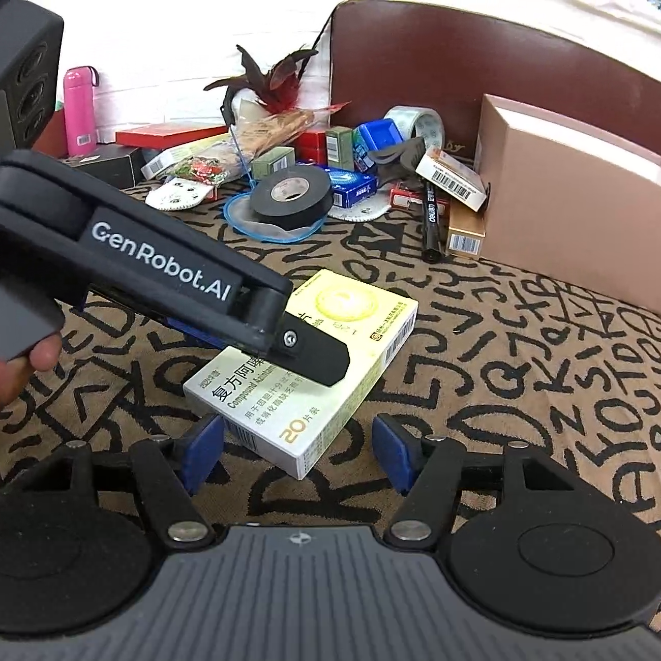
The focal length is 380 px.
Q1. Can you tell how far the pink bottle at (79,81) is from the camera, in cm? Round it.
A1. 52 cm

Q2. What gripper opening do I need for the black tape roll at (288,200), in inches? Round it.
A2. 3 in

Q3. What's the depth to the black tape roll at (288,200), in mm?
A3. 319 mm

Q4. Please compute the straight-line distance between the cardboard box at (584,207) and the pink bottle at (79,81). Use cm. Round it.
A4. 81 cm

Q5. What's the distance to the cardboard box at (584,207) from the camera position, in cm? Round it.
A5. 22 cm

